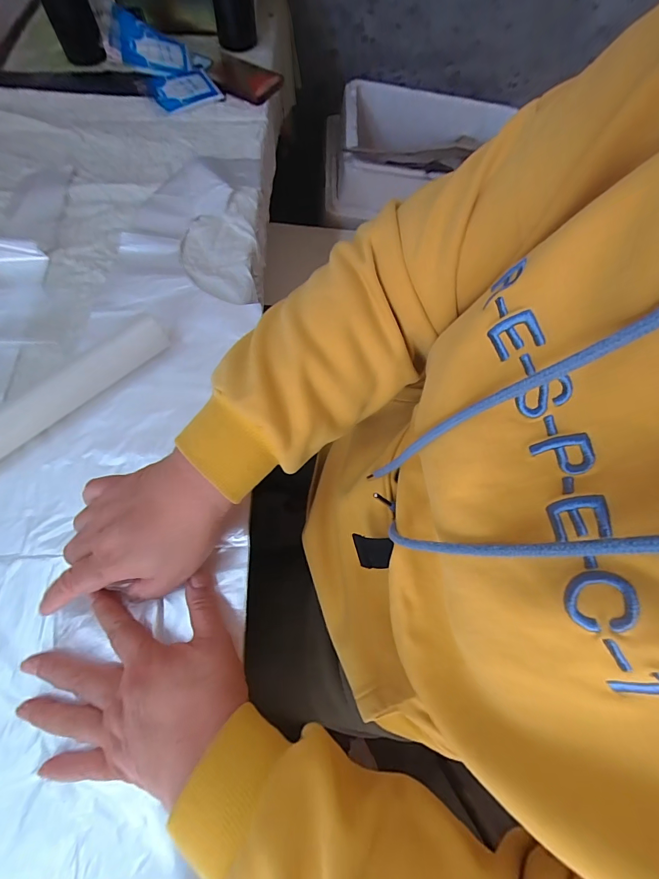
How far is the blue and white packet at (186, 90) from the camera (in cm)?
54.8
